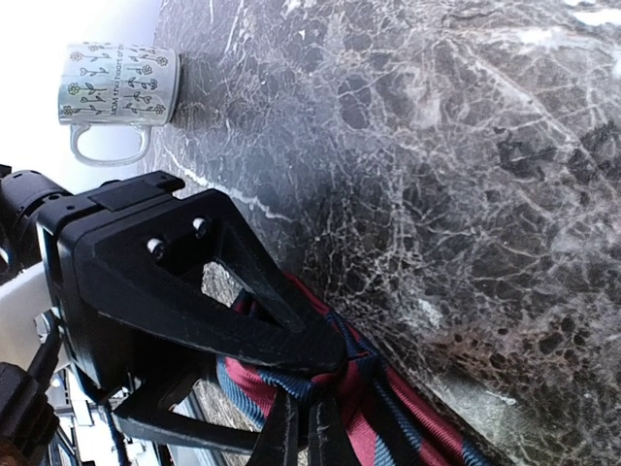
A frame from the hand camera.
Using the camera on my hand, how far up or down is the mug located at (113, 83) from where I point?
(A) 10.4 centimetres down
(B) 10.4 centimetres up
Answer:
B
How far is it, along the gripper's heading, from the fingertips to the mug located at (113, 83)?
(A) 37.7 centimetres
(B) 64.7 centimetres
(C) 22.0 centimetres
Answer:
C
sideways move needed to align with the mug located at (113, 83)?
(A) 17.3 centimetres to the left
(B) 17.3 centimetres to the right
Answer:
A
